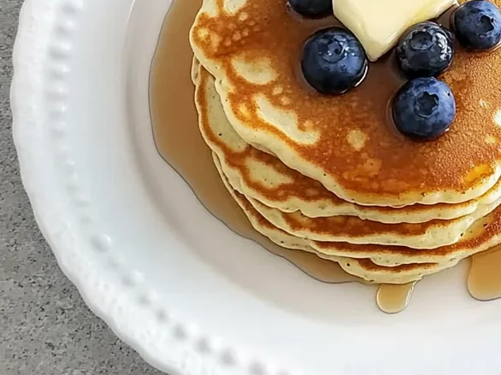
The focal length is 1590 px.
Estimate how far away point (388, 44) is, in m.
0.493
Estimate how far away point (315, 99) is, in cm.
50.2
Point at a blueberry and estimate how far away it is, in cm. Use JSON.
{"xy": [333, 61], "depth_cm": 49.0}
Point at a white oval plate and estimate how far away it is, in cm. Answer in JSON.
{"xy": [444, 328], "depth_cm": 50.5}
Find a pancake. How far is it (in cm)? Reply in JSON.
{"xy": [358, 116], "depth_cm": 49.8}
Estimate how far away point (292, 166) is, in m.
0.497
